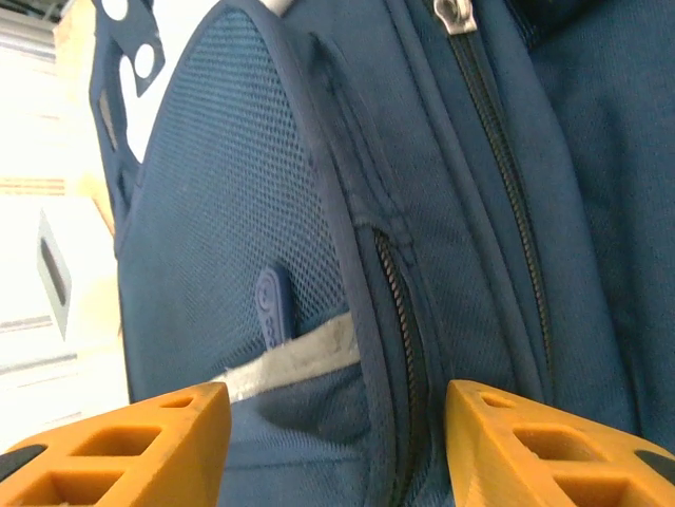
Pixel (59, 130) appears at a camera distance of 67.1 centimetres.
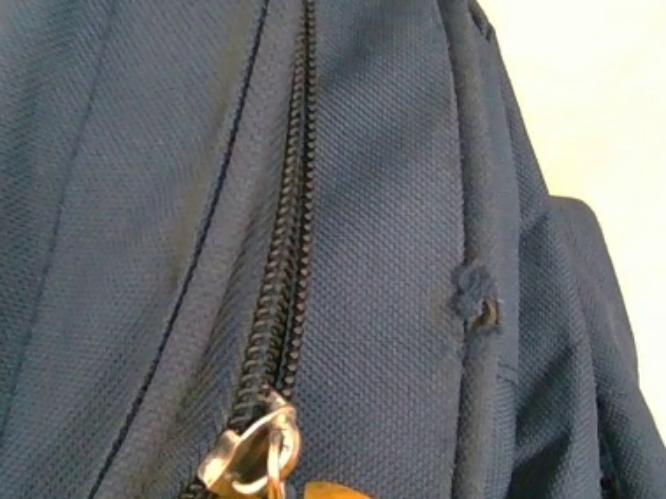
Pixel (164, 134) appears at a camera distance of 10.5 centimetres.
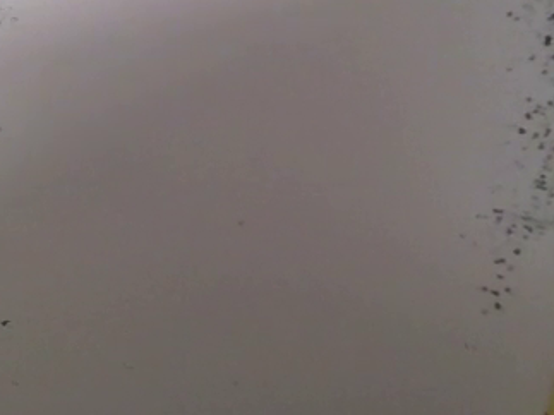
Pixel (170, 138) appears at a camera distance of 6.0 centimetres.
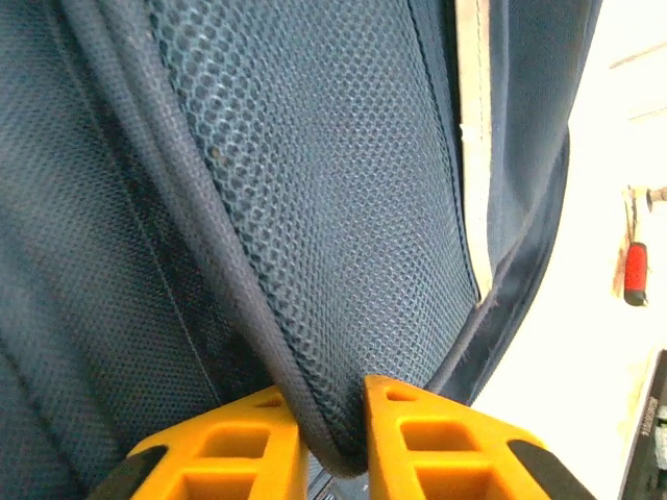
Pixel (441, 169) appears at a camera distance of 10.6 centimetres.
